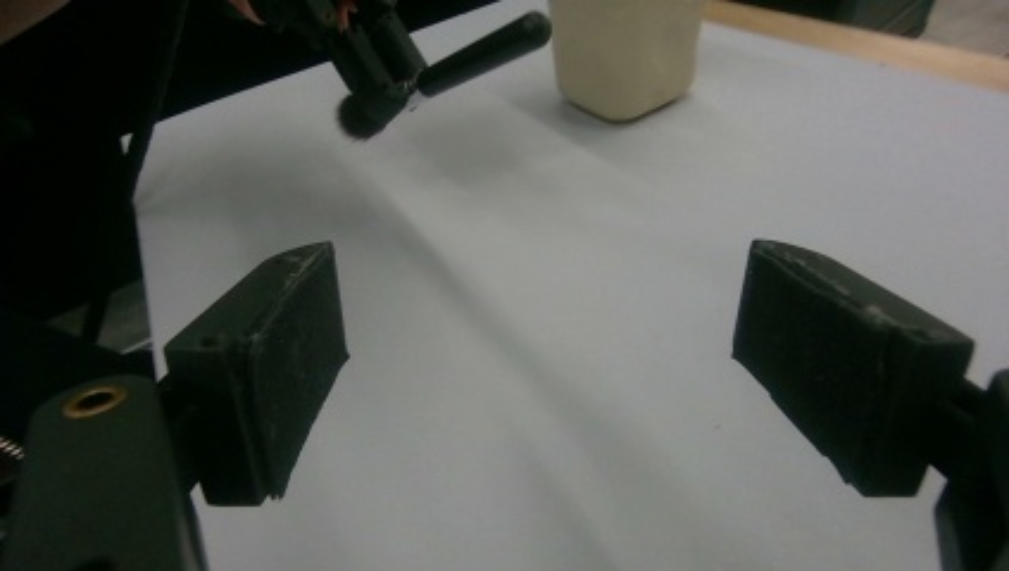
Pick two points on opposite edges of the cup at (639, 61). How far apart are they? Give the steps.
Physical size: about 9.4 cm
Opposite edges: (555, 61), (693, 61)
Size in the image = 693 - 555 = 138 px
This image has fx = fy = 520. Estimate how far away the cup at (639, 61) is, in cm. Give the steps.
Distance = focal length * physical size / size in the image = 520 * 9.4 / 138 = 35.4 cm
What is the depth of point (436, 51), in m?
0.52
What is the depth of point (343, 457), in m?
0.21
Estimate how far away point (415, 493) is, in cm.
19.3
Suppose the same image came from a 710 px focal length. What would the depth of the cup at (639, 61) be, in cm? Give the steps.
Distance = focal length * physical size / size in the image = 710 * 9.4 / 138 = 48.4 cm
